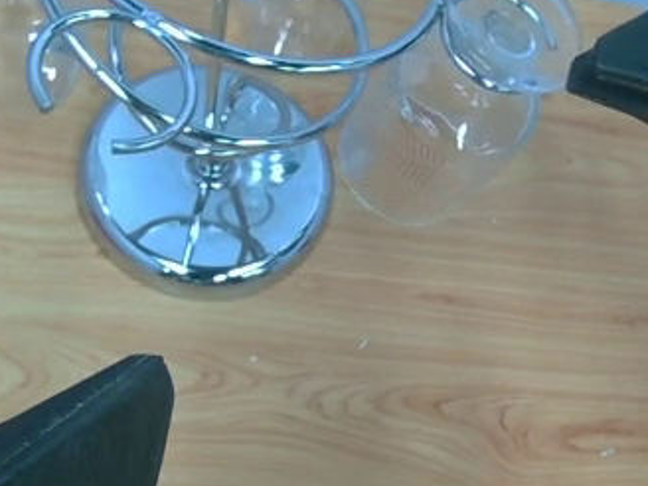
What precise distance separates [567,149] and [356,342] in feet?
0.702

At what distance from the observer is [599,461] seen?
50.0cm

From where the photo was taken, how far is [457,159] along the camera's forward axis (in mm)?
353

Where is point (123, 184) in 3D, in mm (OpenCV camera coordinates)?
(-111, -32, 496)

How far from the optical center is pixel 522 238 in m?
0.551

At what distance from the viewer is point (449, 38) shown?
302mm

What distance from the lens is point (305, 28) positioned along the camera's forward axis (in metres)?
0.456

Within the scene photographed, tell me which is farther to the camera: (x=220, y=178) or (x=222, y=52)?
(x=220, y=178)

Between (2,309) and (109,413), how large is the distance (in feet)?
1.226

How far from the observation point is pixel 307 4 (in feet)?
1.439

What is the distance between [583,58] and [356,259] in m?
0.248

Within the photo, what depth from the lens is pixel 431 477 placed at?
478 mm

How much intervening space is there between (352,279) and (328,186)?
2.28 inches

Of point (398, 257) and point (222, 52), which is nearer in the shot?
point (222, 52)

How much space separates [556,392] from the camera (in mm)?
513

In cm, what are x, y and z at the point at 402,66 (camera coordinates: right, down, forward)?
(3.1, -6.8, 33.3)

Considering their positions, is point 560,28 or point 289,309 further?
point 289,309
